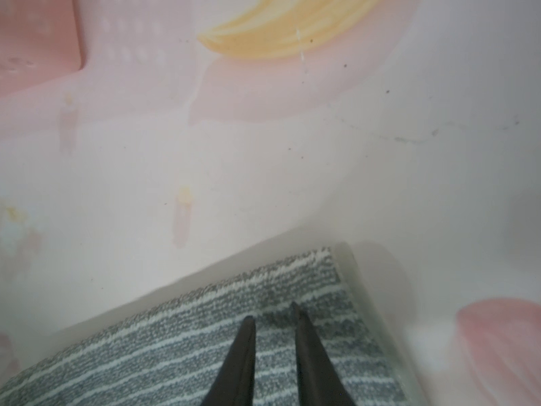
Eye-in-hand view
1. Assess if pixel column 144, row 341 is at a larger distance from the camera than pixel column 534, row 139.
yes
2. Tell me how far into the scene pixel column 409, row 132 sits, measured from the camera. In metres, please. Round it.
0.10 m
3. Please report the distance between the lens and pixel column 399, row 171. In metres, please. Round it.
0.10 m
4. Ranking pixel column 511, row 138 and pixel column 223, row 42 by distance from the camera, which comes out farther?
pixel column 223, row 42
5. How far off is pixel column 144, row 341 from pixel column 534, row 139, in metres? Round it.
0.21 m
